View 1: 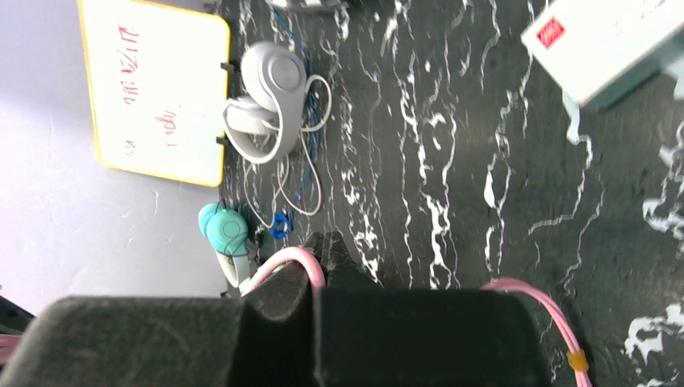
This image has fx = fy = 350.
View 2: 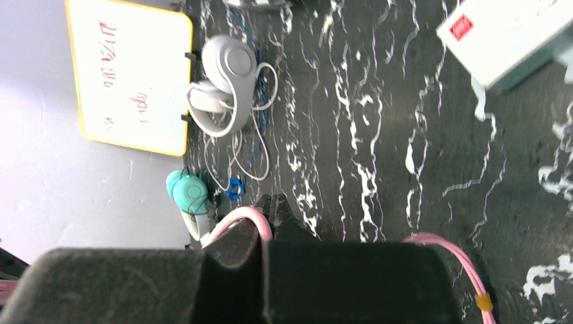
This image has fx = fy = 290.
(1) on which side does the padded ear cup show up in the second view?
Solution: Left.
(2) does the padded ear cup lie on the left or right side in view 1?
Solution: Left.
